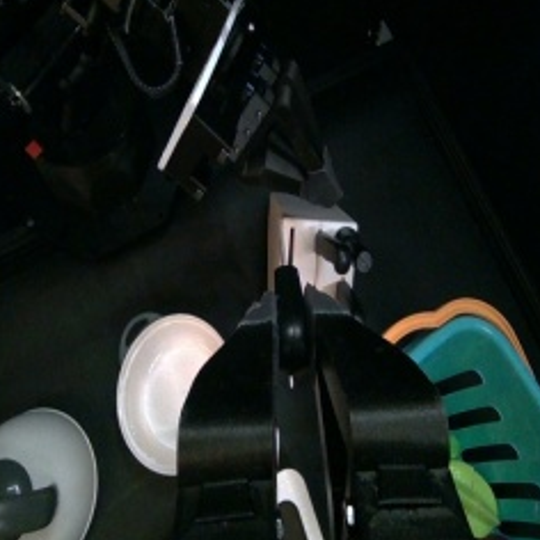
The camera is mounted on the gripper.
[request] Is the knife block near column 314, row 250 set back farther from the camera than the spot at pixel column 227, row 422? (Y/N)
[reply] Y
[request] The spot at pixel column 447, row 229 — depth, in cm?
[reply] 49.3
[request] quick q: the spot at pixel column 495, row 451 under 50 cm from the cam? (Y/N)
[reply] Y
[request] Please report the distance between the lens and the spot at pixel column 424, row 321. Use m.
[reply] 0.319
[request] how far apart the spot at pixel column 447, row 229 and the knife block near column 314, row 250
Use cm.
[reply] 26.2
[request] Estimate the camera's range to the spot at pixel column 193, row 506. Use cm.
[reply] 7.0
